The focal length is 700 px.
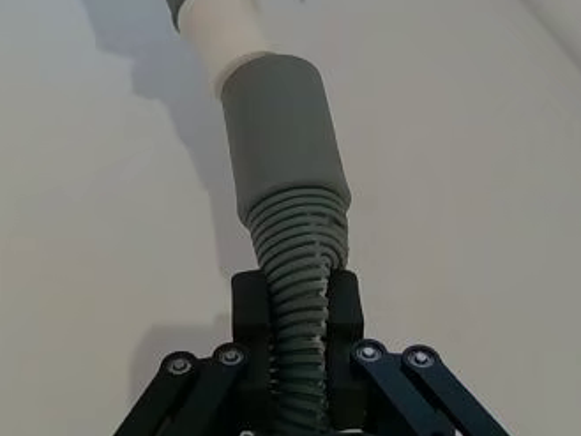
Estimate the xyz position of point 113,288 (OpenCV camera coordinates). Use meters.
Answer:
(-0.067, 0.027, 0.262)

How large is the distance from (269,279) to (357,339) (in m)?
0.026

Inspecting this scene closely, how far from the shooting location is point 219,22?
0.677ft

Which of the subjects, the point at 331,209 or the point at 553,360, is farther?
the point at 553,360

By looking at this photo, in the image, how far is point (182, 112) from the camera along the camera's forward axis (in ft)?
1.086

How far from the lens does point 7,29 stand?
33.0cm

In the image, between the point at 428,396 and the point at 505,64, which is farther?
the point at 505,64

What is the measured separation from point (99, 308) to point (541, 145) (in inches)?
12.62

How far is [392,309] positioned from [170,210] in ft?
0.350

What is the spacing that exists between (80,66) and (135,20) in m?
0.048

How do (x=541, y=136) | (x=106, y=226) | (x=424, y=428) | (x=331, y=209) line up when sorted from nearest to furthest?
(x=424, y=428) → (x=331, y=209) → (x=106, y=226) → (x=541, y=136)

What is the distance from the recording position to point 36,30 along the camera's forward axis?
13.20 inches

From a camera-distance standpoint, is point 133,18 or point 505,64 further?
point 505,64

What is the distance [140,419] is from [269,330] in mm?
38

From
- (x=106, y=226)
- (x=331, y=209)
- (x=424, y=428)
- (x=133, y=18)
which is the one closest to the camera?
(x=424, y=428)

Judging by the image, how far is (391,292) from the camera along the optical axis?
31.5 centimetres

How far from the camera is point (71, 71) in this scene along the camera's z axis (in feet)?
1.068

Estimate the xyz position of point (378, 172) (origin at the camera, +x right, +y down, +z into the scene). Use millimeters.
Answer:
(47, -25, 374)

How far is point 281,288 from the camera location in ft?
0.555

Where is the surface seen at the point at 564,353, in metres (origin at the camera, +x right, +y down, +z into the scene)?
(0.127, 0.063, 0.326)

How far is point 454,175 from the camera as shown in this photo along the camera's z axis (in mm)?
396

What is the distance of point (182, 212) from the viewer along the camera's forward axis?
0.966ft

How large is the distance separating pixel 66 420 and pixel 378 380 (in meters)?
0.123
